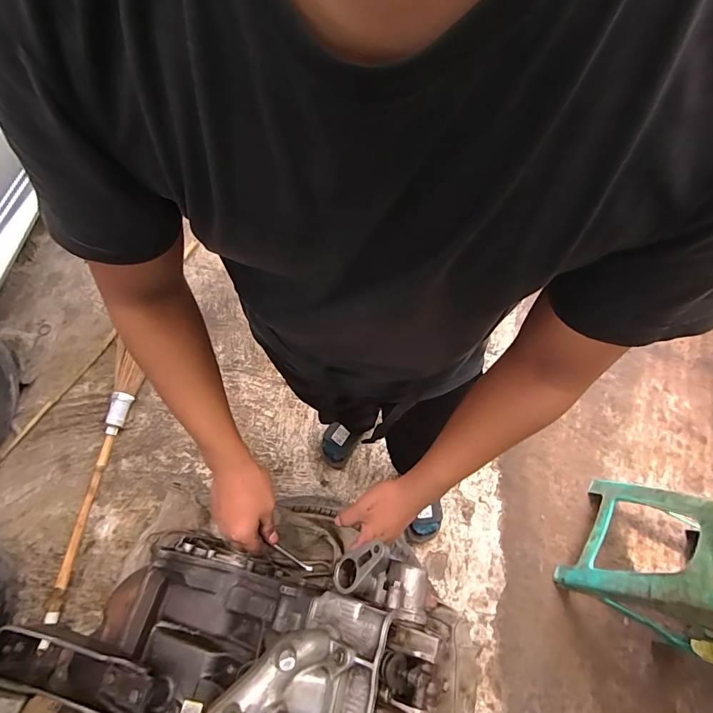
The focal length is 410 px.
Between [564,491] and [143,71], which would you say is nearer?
[143,71]

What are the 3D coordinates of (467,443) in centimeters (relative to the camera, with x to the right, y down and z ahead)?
(11.6, 9.0, 42.6)

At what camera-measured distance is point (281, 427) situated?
1335 mm

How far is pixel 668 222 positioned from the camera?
203 millimetres

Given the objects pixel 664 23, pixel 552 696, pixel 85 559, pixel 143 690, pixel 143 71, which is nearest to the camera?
pixel 664 23

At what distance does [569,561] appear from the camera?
113.9 centimetres

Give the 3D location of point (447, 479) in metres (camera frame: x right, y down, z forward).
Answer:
(0.100, 0.134, 0.447)

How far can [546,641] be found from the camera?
42.74 inches

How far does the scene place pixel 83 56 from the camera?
18.2 centimetres

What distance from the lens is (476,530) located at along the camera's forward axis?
3.941 ft

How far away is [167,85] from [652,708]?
155.4cm

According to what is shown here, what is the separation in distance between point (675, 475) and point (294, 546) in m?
1.194

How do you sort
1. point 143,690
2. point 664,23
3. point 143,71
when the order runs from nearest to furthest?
point 664,23 → point 143,71 → point 143,690

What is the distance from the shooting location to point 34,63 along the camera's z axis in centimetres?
18.5

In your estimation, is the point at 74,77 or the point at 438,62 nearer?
the point at 438,62

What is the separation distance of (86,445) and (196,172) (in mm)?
1379

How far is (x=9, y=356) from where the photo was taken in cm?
127.4

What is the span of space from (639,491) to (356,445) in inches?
29.84

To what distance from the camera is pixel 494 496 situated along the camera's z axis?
4.018 feet

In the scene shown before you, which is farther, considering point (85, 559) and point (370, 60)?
point (85, 559)

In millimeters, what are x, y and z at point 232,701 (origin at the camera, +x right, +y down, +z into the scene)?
(-113, 314, 372)

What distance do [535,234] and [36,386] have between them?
1.615 m

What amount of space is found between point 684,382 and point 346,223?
4.975 feet
